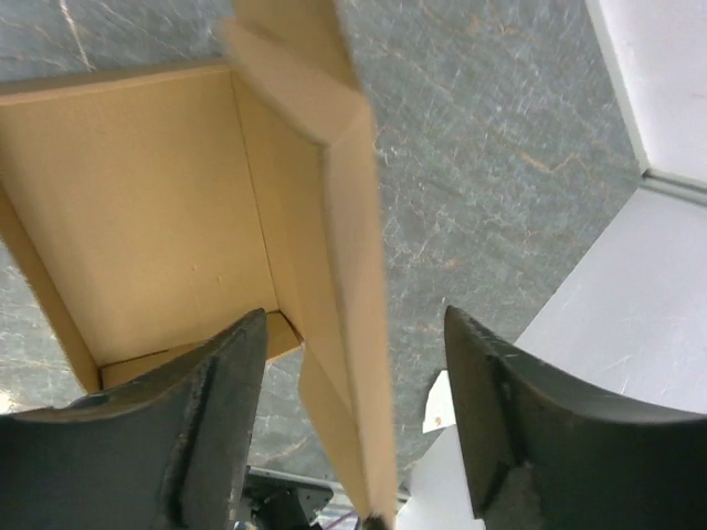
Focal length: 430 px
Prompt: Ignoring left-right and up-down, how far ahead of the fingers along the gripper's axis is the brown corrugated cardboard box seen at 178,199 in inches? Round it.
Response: 8

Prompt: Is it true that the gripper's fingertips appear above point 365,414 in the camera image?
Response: yes

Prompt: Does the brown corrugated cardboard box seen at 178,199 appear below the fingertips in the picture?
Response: no

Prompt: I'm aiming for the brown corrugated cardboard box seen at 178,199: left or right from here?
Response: left

